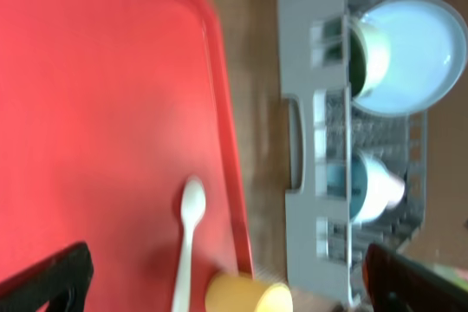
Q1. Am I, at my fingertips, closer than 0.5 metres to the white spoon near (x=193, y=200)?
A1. yes

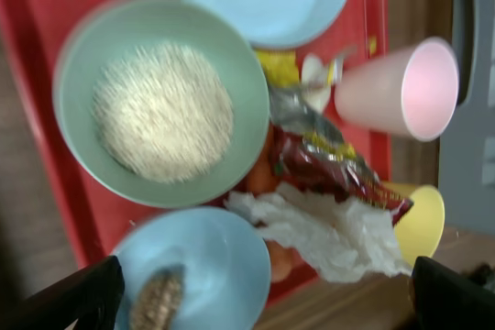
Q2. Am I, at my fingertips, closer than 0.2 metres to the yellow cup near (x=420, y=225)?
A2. no

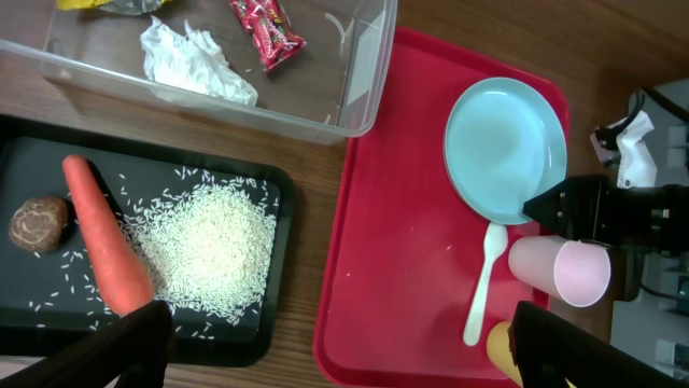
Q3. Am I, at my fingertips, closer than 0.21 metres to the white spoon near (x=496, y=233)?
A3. no

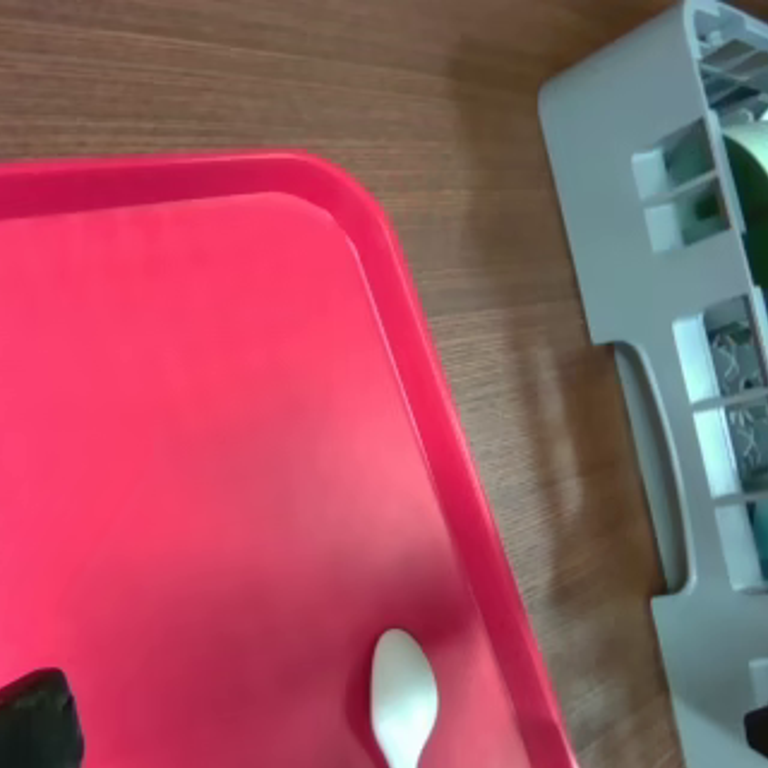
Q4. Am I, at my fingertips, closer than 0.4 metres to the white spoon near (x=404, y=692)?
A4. yes

